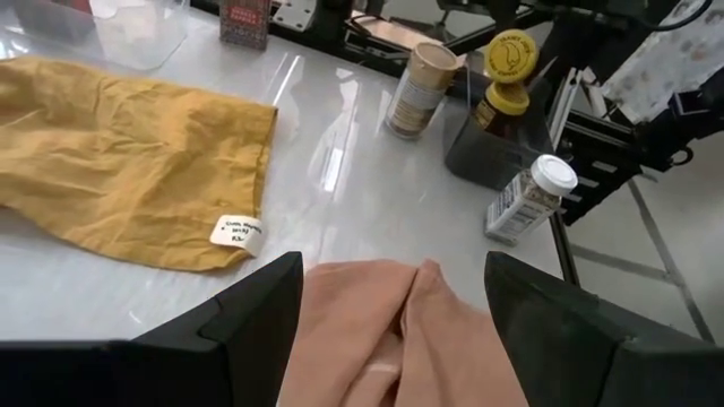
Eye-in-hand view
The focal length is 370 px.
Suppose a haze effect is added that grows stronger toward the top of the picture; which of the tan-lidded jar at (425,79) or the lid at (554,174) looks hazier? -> the tan-lidded jar
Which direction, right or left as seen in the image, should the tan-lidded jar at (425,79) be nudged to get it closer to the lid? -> right
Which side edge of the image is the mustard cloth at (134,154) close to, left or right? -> left
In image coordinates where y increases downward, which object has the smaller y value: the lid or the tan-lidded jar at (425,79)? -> the tan-lidded jar
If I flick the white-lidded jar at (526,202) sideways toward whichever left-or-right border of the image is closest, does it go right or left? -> right
